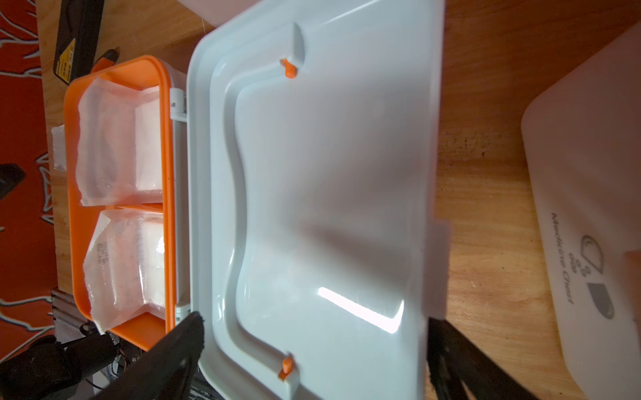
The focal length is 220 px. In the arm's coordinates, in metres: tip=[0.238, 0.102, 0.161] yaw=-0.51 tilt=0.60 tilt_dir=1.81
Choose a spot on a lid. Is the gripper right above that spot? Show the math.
Lid: pixel (319, 277)
Going straight down, the gripper lands at: (337, 294)
Error right in the image ≈ -0.011 m
Error up in the image ≈ 0.006 m
Image right, in the arm's axes = (cos(yaw), sin(yaw)) = (cos(-0.51), sin(-0.51)) = (0.873, -0.488)
Image up, in the arm's axes = (-sin(yaw), cos(yaw)) = (0.488, 0.873)
Move = error right × image right + error up × image up = -0.011 × (0.873, -0.488) + 0.006 × (0.488, 0.873) = (-0.007, 0.011) m
New position = tip + move = (0.238, 0.102) + (-0.007, 0.011) = (0.231, 0.113) m
Length of the move = √((-0.007)² + 0.011²) = 0.013 m
Lined up (within 0.02 m)? 0.013 < 0.02, so yes
